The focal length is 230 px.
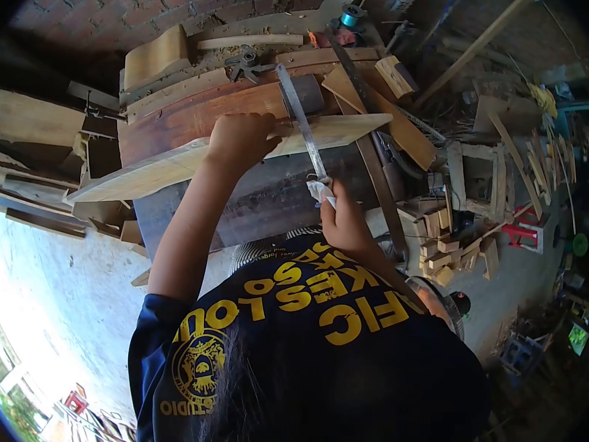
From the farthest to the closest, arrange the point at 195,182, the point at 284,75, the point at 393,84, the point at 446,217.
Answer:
the point at 446,217
the point at 393,84
the point at 284,75
the point at 195,182

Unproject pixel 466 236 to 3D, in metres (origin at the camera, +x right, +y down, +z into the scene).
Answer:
(1.465, 0.131, 1.512)

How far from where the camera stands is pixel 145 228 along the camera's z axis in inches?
22.78

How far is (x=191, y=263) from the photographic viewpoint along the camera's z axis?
26.8 centimetres

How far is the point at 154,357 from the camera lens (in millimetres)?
185

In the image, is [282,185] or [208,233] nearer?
[208,233]

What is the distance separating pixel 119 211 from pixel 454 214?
210.4 centimetres

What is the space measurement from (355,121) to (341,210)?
16.9 cm

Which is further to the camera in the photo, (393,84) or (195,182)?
(393,84)

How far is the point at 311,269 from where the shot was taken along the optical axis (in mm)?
265

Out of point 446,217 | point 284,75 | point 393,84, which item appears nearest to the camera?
point 284,75

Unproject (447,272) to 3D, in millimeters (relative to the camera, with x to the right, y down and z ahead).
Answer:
(1097, 368, 1326)

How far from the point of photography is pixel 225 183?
26.6 centimetres

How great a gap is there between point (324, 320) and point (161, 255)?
0.212 meters

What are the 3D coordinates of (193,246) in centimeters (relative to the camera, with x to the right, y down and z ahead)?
(-12.5, 3.2, 26.1)

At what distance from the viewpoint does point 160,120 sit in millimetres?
512

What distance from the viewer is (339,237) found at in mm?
310

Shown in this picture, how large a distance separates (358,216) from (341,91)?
0.375 metres

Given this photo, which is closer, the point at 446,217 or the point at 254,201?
the point at 254,201

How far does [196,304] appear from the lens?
0.799 ft

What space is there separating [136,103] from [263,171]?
45.4cm

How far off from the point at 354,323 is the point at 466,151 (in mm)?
1649

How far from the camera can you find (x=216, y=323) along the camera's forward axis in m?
0.204
